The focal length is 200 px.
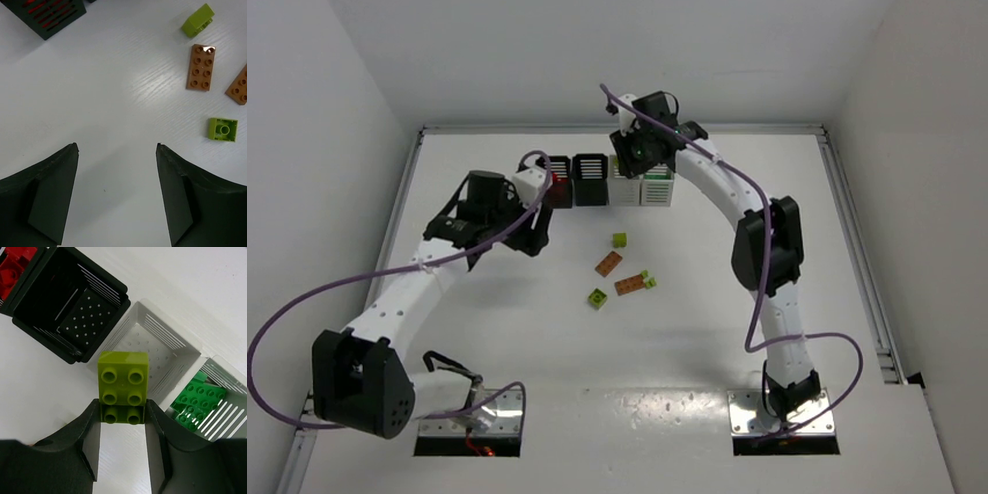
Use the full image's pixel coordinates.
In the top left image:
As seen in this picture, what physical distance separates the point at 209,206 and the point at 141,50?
269 mm

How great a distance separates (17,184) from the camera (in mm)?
78

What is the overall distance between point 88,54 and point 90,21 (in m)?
0.049

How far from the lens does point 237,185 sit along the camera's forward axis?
2.98 inches

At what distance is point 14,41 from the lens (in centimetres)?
29.5

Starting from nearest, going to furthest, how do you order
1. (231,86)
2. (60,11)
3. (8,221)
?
(8,221)
(60,11)
(231,86)

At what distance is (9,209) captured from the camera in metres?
0.063

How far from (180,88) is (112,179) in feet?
0.560

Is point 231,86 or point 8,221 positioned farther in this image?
point 231,86

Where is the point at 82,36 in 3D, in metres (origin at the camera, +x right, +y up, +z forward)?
(-0.060, 0.127, 0.294)

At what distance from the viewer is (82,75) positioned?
0.297m

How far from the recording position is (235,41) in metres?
0.293

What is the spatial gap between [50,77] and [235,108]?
279 mm

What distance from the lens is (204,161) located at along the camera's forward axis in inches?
11.93

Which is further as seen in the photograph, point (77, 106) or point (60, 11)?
point (77, 106)

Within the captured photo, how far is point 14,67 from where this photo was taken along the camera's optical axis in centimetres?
29.7

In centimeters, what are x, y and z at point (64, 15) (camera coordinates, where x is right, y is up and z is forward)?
(-7.8, 14.2, 26.4)
